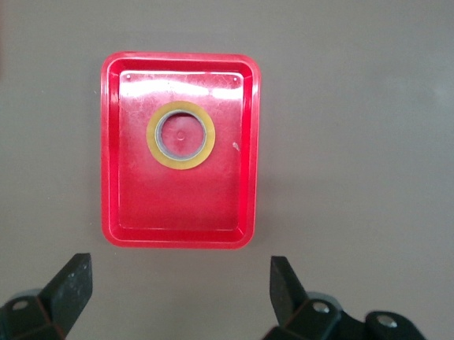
Q1. Give me the range from the camera to the tape seen at (176, 162).
A1. 50.0 cm.

Q2. What's the tape seen at (176, 162)'s width?
A2. 11.1 cm.

